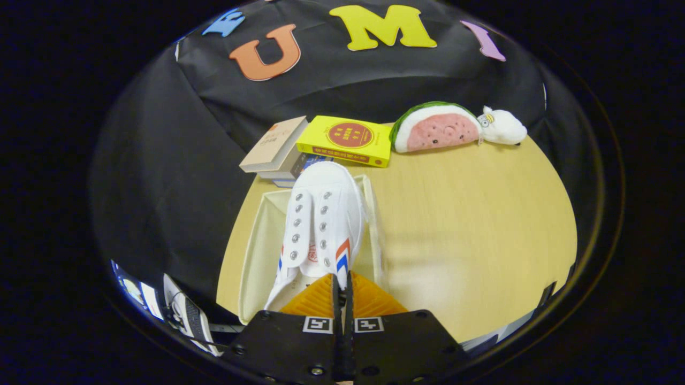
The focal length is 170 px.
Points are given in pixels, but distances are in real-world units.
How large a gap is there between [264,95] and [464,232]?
3.038 ft

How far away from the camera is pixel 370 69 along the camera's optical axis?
1.597 ft

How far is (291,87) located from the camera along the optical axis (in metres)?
0.566

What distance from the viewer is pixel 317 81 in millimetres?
543

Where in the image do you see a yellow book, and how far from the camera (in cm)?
(348, 140), 45.4 cm

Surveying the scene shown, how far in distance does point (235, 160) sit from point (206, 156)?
0.194 m

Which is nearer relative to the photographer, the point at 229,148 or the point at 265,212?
the point at 265,212

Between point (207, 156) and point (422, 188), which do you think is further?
point (207, 156)

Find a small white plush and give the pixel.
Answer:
(502, 128)

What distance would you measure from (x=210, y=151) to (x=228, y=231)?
1.672ft

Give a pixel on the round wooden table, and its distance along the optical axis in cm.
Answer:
[471,229], 29.0 cm

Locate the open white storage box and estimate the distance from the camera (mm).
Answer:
[257,251], 239 mm

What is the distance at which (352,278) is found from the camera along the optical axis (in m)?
0.123

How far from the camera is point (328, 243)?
141 mm

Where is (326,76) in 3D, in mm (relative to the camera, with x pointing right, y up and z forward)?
(-85, 556, 526)

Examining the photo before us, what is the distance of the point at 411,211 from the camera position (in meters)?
0.365

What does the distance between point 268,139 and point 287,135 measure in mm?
94

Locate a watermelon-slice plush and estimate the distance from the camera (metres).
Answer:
(435,128), 0.383 metres

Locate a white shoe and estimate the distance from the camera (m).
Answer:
(321, 219), 0.153 m

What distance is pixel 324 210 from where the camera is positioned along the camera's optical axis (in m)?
0.159

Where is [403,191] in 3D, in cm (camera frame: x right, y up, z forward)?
(13.4, 1.5, 40.3)

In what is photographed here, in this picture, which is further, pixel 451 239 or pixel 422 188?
pixel 422 188

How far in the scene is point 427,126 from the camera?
387 mm
